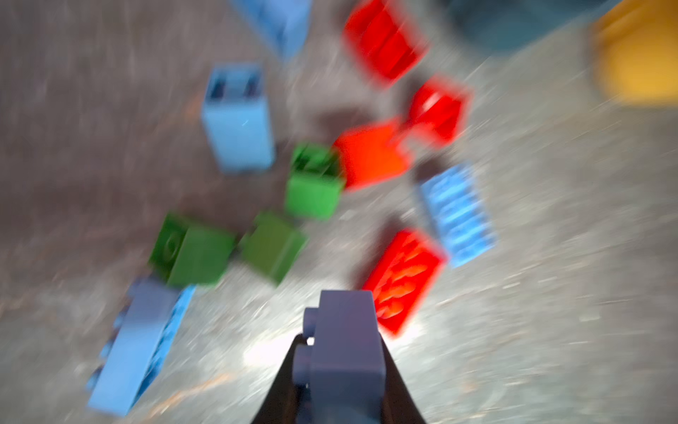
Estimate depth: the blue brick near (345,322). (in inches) 3.1 inches
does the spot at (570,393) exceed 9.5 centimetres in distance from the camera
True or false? True
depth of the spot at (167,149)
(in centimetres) 15.3 centimetres
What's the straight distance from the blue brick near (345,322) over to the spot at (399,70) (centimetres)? 15.1 centimetres
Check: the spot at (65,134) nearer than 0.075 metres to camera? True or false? False
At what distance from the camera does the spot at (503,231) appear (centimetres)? 20.4 centimetres
